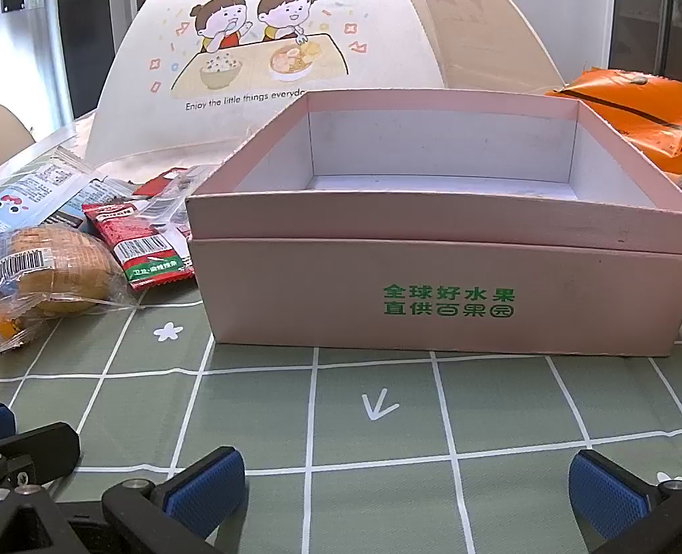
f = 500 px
Hey, which is nearer the camera, the surface at (470, 16) or the surface at (427, 57)?
the surface at (427, 57)
Between the surface at (76, 13) and the surface at (629, 293), which is further from where the shot was taken?
the surface at (76, 13)
the surface at (347, 351) vs the surface at (396, 481), which is further away
the surface at (347, 351)
